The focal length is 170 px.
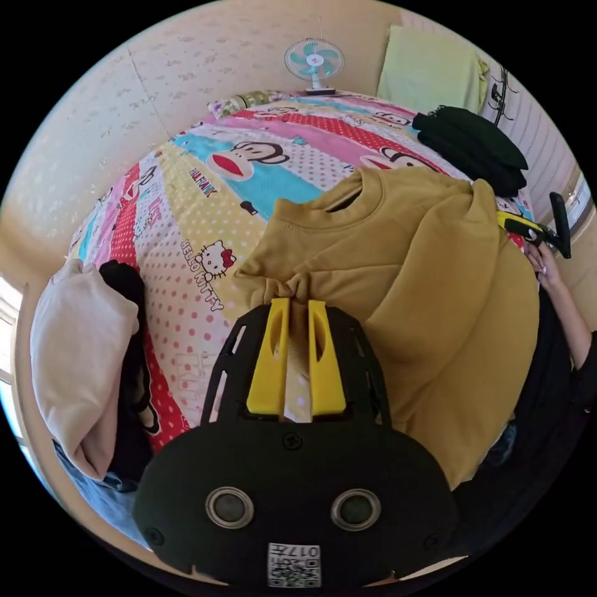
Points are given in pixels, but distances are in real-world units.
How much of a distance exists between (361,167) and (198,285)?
343 mm

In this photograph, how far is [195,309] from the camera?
0.203 m

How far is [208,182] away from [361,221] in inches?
13.20

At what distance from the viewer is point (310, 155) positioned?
0.319 metres

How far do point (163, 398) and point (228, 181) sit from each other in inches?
15.70

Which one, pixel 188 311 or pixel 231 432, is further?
pixel 188 311

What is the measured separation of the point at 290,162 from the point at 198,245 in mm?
267

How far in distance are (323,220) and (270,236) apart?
7.5 cm

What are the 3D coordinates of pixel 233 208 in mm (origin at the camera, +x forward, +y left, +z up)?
(261, 116, 165)

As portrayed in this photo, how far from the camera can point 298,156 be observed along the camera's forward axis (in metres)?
0.319

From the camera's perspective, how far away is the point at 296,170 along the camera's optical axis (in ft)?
0.972

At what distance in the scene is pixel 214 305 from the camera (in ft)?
0.664

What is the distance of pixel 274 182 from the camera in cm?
28.2

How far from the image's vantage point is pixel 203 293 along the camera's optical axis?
0.209 meters

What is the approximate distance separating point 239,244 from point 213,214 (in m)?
0.100

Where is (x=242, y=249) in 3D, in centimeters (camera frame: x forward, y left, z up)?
(22.8, 8.2, 7.7)

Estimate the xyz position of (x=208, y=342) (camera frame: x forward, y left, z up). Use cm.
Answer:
(18.9, 11.0, -4.4)

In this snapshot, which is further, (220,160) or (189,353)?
(220,160)

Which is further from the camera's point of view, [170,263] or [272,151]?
[272,151]

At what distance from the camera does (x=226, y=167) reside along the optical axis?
313 mm

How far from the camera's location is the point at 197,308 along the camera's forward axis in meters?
0.203

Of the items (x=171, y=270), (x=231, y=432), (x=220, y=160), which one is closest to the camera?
(x=231, y=432)

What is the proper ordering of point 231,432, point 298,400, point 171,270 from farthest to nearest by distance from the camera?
1. point 171,270
2. point 298,400
3. point 231,432
